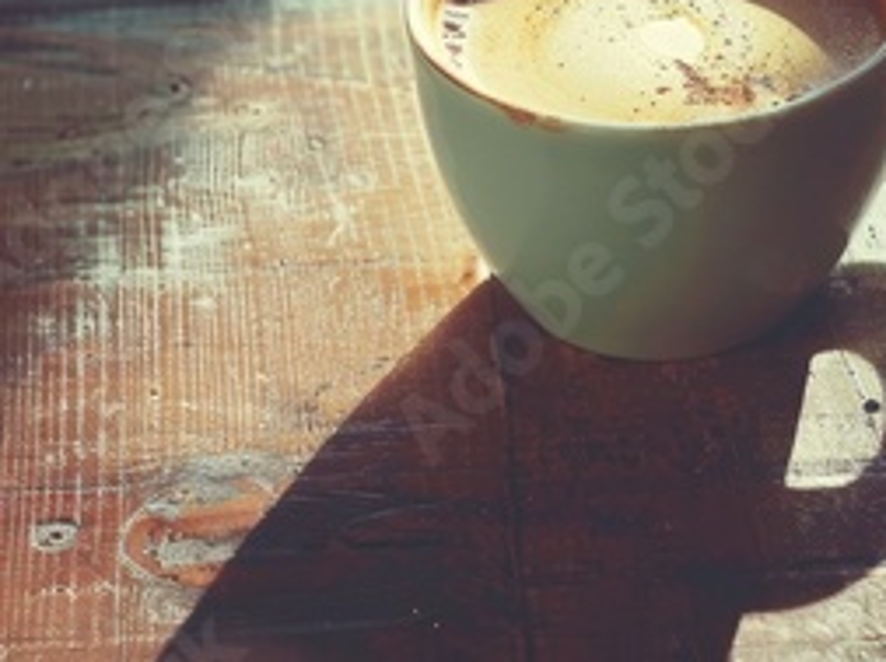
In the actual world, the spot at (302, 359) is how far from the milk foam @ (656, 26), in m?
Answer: 0.091 meters
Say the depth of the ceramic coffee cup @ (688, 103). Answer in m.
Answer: 0.618 meters
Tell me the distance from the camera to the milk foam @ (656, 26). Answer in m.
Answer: 0.645 meters
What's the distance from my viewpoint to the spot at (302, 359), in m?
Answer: 0.647 meters
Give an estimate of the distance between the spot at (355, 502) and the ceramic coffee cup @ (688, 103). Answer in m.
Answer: 0.093 meters
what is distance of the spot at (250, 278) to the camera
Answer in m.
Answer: 0.667 meters
